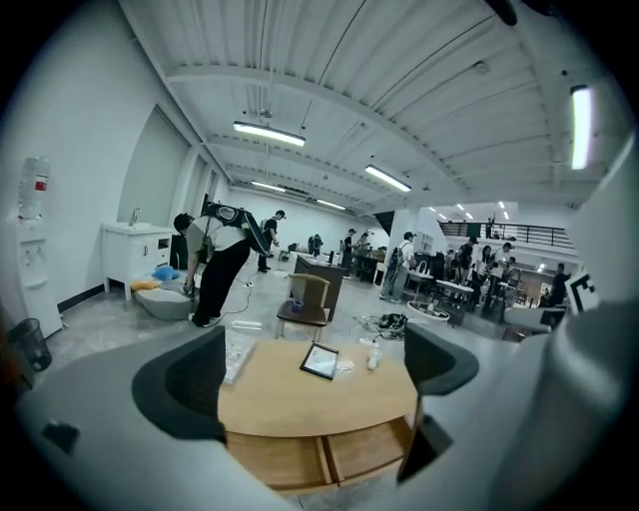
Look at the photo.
Operator: what is distance of the point at (x=348, y=293) to the camera
Measure in centimeters. Roughly is fine. Leave out the unit.
Robot: 343
Operator: How far do you reckon the point at (x=348, y=293) is from the point at (x=409, y=296), in centimeters? Roughly is fine. Leave out the unit.
Robot: 191
Operator: Tell me if the point at (x=243, y=249) is nearer to the camera than 60 cm.
Robot: No
Operator: Find the depth of the point at (x=434, y=217). Measure in centimeters. Roughly is fine. Leave out the unit.
Robot: 443
Operator: How far back from the lens is the point at (x=334, y=286), in centimeters? Roughly is fine. Leave out the unit.
Robot: 190
Operator: What's the depth of the point at (x=263, y=336) in this frame, in centimeters? Roughly is fine. Leave out the unit.
Robot: 138
Operator: Checking: how far is the point at (x=324, y=361) from my camera right now, in centimeters? Roughly is fine. Leave out the unit.
Robot: 65
